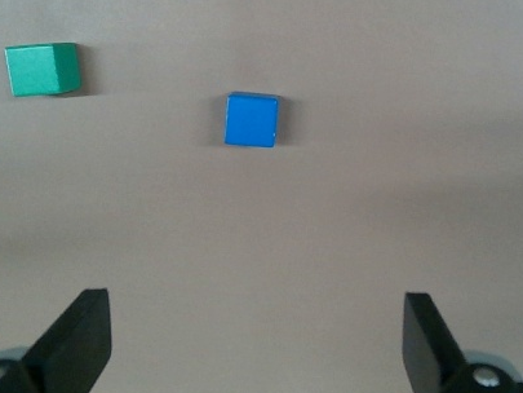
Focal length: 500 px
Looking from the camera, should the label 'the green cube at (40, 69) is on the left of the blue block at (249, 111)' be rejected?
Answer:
No.
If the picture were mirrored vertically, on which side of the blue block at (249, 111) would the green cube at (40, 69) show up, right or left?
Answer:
Left.
